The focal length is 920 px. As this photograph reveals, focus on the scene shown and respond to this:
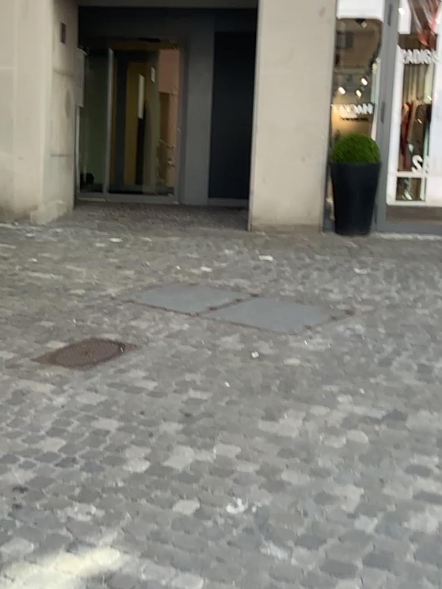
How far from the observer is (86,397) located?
4086mm

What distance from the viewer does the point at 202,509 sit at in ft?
10.0

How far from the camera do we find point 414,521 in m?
3.01

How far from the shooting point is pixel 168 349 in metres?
4.80

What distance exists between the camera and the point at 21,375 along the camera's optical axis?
435 cm

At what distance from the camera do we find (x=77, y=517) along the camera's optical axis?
297 centimetres

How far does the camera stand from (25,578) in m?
2.61

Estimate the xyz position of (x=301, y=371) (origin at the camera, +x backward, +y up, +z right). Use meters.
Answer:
(-4.50, -0.37, 0.39)

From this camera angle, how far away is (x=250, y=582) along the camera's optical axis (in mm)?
2632

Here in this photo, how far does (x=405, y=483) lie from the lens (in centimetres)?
329
